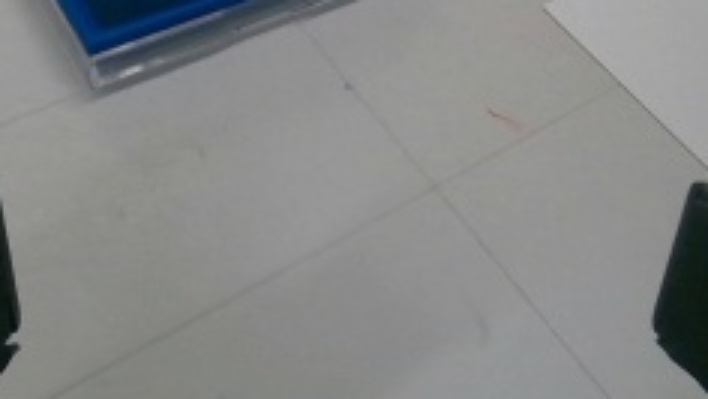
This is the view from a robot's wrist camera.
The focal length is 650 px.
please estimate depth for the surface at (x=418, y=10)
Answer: 26.6cm.
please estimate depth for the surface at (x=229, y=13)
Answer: 23.5cm.
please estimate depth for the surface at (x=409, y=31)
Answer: 25.9cm.
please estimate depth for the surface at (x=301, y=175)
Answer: 21.6cm.
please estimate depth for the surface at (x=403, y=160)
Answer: 22.6cm.
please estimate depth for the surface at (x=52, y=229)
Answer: 19.1cm.
